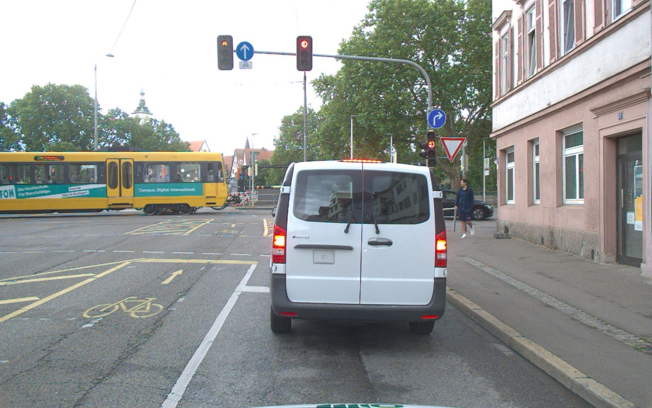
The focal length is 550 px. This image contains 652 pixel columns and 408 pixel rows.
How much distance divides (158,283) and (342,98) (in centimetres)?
3606

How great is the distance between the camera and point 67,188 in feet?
98.3

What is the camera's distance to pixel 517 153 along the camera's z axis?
56.5 feet

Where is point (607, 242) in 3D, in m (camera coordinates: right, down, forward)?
(5.76, 0.83, 11.42)

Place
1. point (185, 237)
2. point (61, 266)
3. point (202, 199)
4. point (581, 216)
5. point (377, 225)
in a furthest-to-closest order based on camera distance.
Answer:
point (202, 199), point (185, 237), point (581, 216), point (61, 266), point (377, 225)

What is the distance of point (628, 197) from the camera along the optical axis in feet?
35.8

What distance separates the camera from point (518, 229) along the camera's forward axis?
56.5 feet

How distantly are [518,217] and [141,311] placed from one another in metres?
13.1

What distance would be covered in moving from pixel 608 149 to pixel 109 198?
26.2 metres

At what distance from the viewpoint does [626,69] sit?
10440 millimetres

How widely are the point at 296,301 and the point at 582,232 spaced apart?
942cm

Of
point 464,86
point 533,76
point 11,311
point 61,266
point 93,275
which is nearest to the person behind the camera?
point 11,311

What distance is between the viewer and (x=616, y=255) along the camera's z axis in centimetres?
1138

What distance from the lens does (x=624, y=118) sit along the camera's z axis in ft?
35.1

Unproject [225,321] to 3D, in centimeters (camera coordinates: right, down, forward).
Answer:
(-131, 143, 681)

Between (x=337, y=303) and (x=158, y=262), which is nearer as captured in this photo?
(x=337, y=303)

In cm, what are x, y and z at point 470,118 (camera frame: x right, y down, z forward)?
(1250, -704, 4933)

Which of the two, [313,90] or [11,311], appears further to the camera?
[313,90]

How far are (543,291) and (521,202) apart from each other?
8.66 metres

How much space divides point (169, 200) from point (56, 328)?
83.9 feet

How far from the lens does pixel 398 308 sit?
5392mm

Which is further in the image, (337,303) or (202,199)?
(202,199)

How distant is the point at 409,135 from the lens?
48829 mm
